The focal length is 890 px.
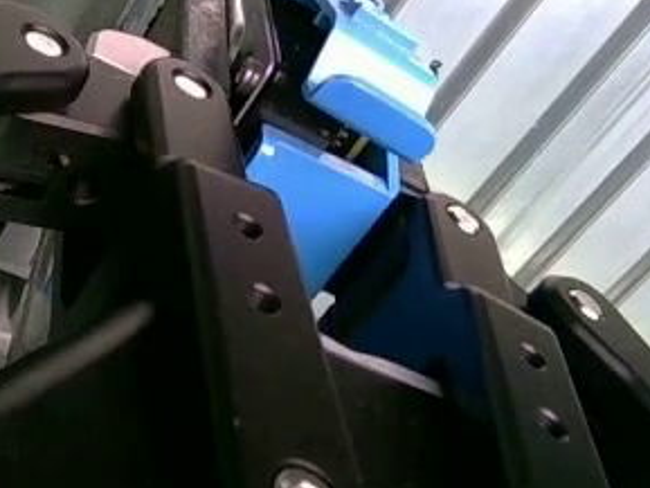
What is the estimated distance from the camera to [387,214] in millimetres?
130

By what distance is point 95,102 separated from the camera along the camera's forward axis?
4.34 inches

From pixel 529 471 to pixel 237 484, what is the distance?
30mm

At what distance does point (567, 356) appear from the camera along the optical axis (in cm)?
11.9

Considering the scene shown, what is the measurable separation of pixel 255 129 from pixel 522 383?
4.9 cm

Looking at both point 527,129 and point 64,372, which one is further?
point 527,129

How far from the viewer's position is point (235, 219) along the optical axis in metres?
0.090

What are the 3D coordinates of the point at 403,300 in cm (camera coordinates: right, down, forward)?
(1.0, 0.7, 11.7)

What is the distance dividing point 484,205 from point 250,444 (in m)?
0.293

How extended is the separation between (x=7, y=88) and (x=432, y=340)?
0.184ft

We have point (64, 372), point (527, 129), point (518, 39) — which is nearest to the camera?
point (64, 372)

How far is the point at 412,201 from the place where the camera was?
0.127 m

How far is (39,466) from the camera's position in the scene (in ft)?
0.212

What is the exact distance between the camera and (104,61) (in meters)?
0.117

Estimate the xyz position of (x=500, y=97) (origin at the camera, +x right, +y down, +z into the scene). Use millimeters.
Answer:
(62, -52, 323)

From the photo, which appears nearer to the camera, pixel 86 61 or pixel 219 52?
pixel 86 61

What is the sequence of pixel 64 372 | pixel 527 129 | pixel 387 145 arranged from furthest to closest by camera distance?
pixel 527 129
pixel 387 145
pixel 64 372

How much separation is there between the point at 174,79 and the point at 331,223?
0.030 meters

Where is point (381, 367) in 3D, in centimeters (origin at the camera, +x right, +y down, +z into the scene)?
(0.6, 1.3, 9.6)

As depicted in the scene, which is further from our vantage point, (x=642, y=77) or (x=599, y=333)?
(x=642, y=77)

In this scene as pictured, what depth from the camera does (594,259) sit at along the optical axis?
0.375 m

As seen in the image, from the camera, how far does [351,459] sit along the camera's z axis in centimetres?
7.2
